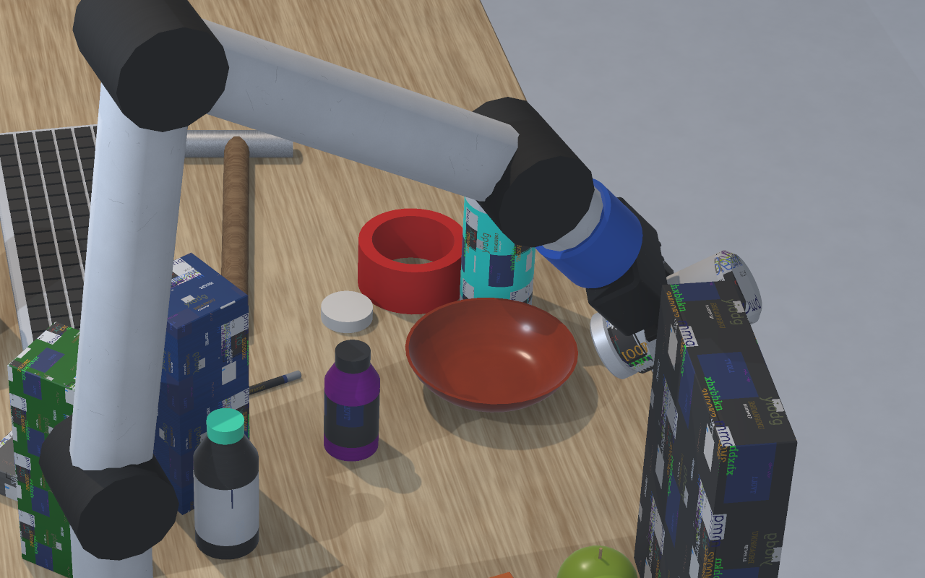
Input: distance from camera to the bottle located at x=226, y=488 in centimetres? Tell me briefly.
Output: Roughly 219 cm from the viewpoint.
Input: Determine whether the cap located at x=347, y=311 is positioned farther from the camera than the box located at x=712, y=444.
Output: yes
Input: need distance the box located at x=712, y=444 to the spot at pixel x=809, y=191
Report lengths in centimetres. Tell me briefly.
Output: Close to 205 cm.
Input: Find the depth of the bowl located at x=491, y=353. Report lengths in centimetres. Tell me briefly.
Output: It's 247 cm away.
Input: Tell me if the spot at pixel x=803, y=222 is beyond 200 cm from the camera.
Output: yes
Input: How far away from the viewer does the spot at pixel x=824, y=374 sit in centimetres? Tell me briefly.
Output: Approximately 363 cm.
